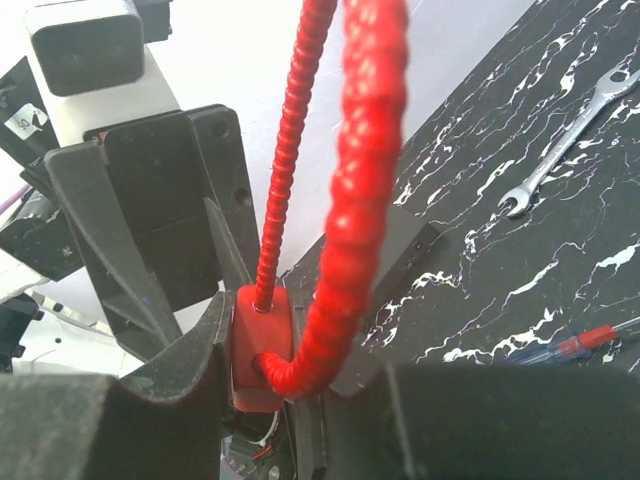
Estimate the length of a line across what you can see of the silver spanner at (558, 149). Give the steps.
Physical size ≈ 15.1 cm
Opposite edges: (514, 201), (618, 81)
Size in the image = sqrt((618 - 514)^2 + (201 - 81)^2) = 159 px
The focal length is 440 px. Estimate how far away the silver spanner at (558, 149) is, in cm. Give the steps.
Depth = focal length * physical size / size in the image = 440 * 15.1 / 159 = 41.8 cm
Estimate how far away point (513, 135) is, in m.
0.506
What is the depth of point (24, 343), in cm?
46.4
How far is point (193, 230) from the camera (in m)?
0.219
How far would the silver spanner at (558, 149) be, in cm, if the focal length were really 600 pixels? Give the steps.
Depth = focal length * physical size / size in the image = 600 * 15.1 / 159 = 57.0 cm
